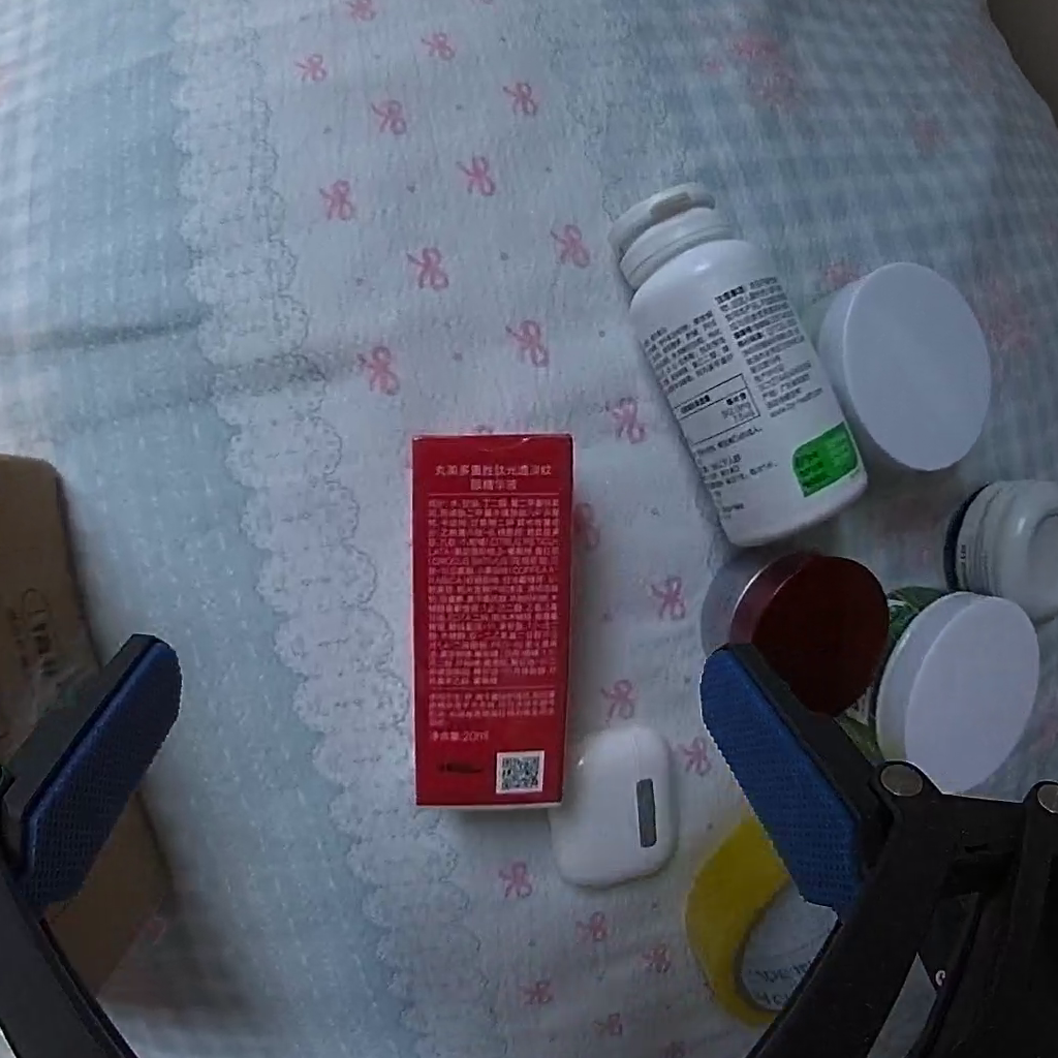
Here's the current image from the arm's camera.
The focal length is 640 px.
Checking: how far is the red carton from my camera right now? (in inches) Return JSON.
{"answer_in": 6.1}
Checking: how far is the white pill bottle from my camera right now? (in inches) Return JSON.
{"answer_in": 6.2}
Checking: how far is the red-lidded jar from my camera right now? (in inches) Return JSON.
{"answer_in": 6.1}
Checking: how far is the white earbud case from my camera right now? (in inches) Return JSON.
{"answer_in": 6.9}
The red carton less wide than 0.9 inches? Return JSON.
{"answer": false}
